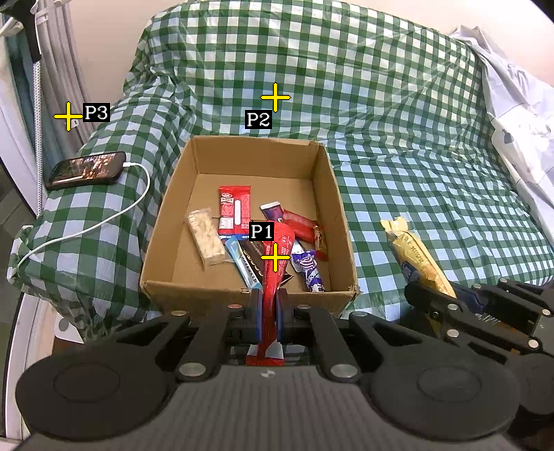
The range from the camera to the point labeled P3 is 596 millimetres.
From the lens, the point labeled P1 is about 163 millimetres away.
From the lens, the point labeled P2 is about 690 millimetres away.
